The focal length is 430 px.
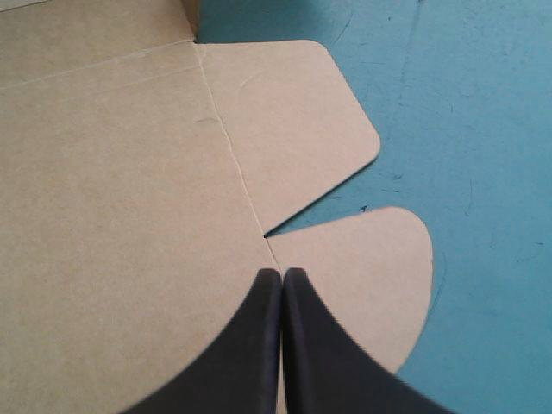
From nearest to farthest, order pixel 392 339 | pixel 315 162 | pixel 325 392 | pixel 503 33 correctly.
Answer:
1. pixel 325 392
2. pixel 392 339
3. pixel 315 162
4. pixel 503 33

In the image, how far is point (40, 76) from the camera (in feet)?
1.051

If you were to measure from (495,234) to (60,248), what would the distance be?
257 mm

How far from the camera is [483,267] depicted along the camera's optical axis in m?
0.245

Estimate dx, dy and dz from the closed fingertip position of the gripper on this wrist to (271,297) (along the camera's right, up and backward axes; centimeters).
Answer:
(-0.2, 0.6, 2.3)

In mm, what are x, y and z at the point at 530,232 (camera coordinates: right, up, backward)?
(152, -27, -256)

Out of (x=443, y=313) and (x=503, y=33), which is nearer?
(x=443, y=313)

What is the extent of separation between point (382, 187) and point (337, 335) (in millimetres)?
199

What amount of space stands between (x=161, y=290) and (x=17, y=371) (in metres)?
0.080

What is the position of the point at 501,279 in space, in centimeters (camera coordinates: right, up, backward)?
(12.7, -5.2, -24.2)

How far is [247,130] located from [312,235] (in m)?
0.090

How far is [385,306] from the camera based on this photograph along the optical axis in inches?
9.25

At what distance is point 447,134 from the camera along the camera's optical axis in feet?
0.964

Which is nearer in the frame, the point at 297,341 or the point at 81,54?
the point at 297,341

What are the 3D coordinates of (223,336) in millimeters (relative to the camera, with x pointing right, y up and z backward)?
(-10, -29, -83)

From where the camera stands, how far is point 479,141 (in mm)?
290

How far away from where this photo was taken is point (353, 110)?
1.001 ft

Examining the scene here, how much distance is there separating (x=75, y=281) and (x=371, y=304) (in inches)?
6.55

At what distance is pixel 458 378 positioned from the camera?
217 mm

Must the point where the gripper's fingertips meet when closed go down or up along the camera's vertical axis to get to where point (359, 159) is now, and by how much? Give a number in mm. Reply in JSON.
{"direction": "up", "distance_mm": 51}

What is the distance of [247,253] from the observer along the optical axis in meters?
0.251

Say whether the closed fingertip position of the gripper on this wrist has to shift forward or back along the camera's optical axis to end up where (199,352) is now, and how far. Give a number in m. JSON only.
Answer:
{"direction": "forward", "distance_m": 0.101}

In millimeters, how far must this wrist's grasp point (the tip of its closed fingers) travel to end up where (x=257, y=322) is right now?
34

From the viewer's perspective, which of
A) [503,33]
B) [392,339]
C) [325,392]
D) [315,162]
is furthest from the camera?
[503,33]

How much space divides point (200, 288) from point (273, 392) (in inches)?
7.21

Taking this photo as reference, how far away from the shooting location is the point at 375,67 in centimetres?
32.7
